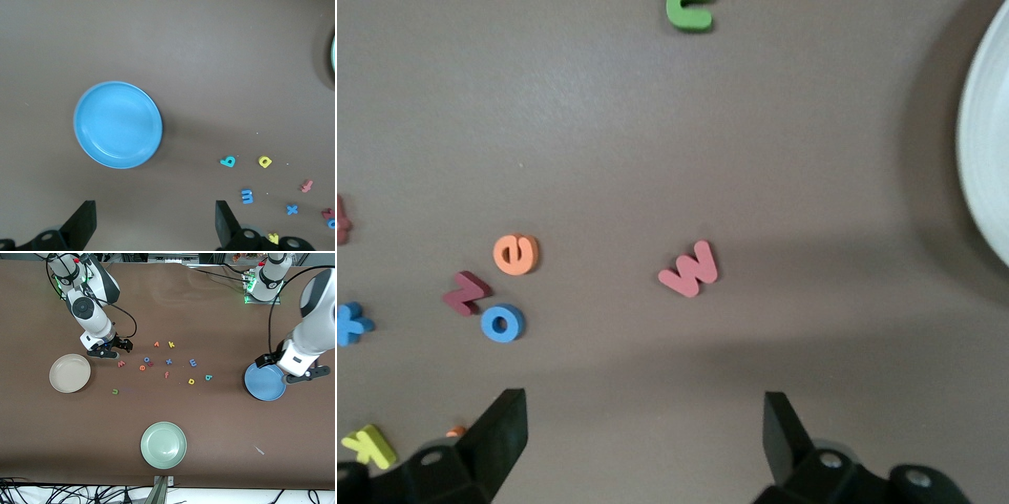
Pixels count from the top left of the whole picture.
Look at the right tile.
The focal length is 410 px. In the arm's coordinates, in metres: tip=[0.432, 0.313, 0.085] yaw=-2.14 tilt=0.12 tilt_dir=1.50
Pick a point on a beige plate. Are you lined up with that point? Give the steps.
Beige plate: pixel (983, 158)
Spot straight below the gripper: (672, 322)
Gap right in the picture ~ 0.164 m
Gap up in the picture ~ 0.098 m
Picture right, in the arm's axes = (cos(yaw), sin(yaw)) = (cos(-2.14), sin(-2.14)) = (-0.539, -0.842)
Picture up, in the arm's axes = (-sin(yaw), cos(yaw)) = (0.842, -0.539)
Move = gap right * picture right + gap up * picture up = 0.164 * (-0.539, -0.842) + 0.098 * (0.842, -0.539) = (-0.006, -0.191) m
Goal = tip + move = (0.432, 0.313) + (-0.006, -0.191) = (0.426, 0.122) m
Distance to move = sqrt((-0.006)**2 + (-0.191)**2) = 0.191 m
Lined up (within 0.02 m)? 0.191 >= 0.02, so no
